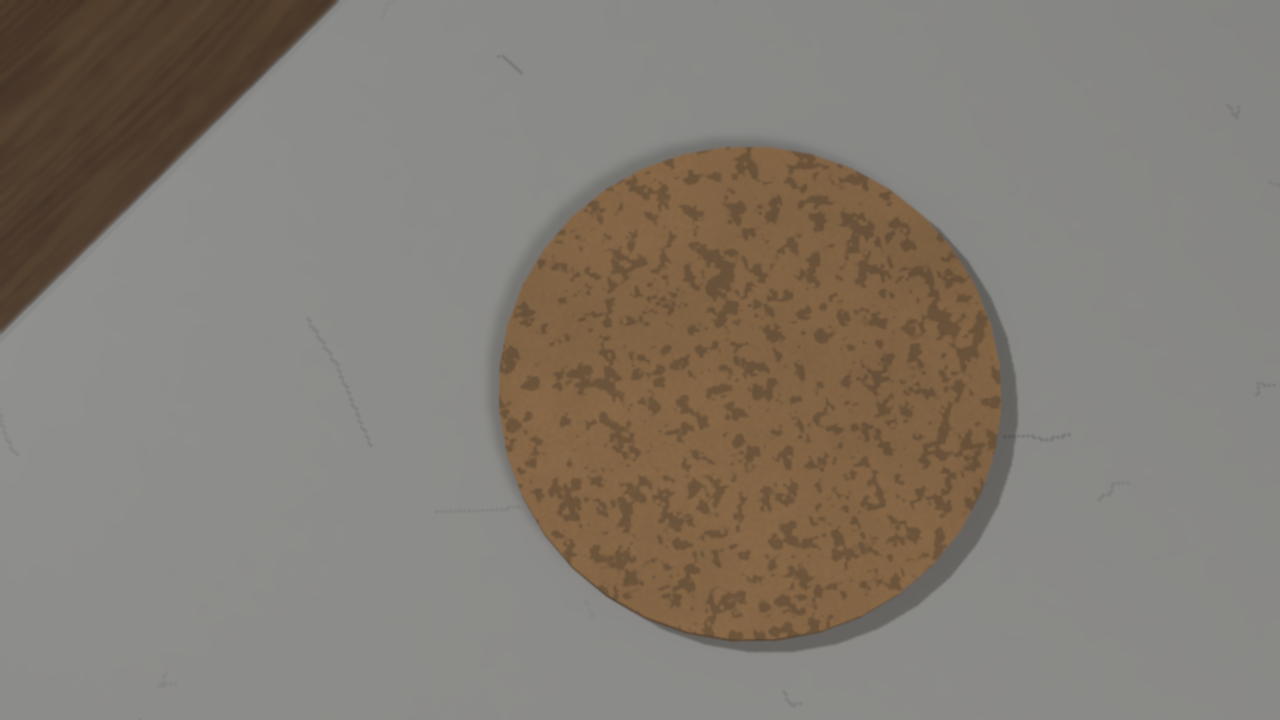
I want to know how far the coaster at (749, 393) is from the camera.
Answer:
Roughly 45.6 cm from the viewpoint.
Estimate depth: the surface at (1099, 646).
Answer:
Depth: 45.1 cm.
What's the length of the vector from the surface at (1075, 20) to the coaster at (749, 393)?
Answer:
9.9 cm or so.
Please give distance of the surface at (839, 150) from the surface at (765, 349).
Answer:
Approximately 4.3 cm.
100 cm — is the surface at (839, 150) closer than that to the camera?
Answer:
Yep
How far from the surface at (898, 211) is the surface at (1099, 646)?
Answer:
Roughly 9.0 cm.
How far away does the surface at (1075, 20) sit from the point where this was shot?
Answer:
Roughly 47.6 cm from the viewpoint.
